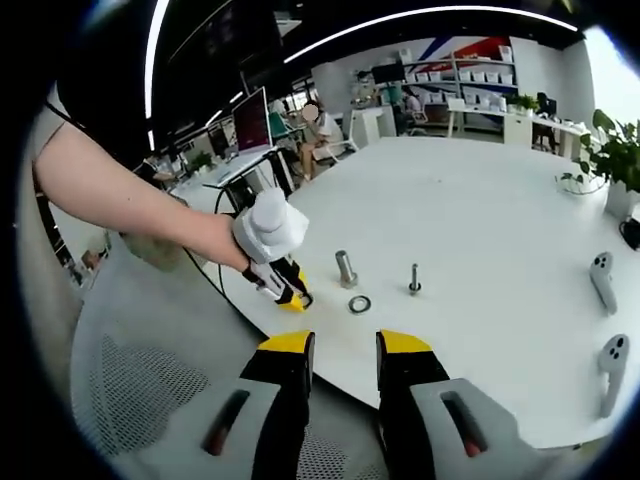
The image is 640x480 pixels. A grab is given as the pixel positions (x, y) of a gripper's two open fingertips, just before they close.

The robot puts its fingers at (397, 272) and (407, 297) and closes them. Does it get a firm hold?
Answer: No

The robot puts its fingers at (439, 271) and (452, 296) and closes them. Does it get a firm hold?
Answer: No

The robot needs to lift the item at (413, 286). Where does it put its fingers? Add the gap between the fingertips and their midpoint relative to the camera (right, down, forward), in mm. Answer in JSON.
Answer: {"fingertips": [[409, 268], [421, 292]], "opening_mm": 50, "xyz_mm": [115, 60, 295]}

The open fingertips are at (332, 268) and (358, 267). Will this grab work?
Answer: Yes

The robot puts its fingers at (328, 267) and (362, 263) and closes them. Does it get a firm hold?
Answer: Yes

